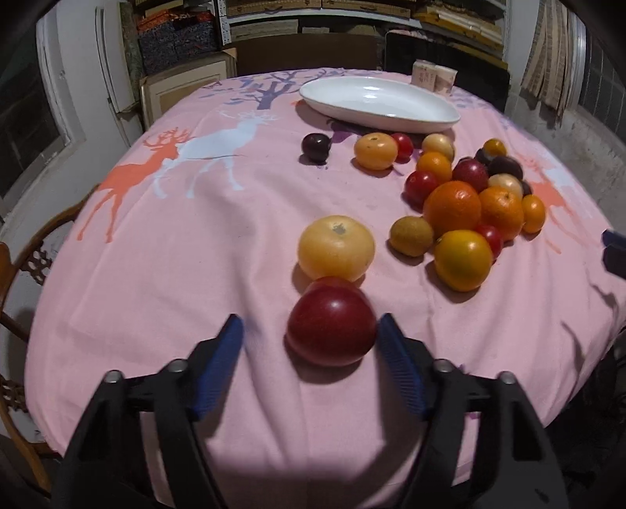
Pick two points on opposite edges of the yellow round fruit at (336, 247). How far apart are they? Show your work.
Actual size ≈ 4.1 cm
Endpoints: (298, 246), (375, 249)
Apparent size = sqrt((375 - 298)^2 + (249 - 246)^2) = 77 px
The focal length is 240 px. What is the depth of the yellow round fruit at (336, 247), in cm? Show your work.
Distance from the camera = focal length * actual size / apparent size = 240 * 4.1 / 77 = 12.8 cm
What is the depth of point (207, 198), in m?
0.187
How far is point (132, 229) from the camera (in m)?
0.166
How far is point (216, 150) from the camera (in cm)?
24.5
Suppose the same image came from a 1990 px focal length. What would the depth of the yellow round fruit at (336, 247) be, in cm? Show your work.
Distance from the camera = focal length * actual size / apparent size = 1990 * 4.1 / 77 = 106.0 cm
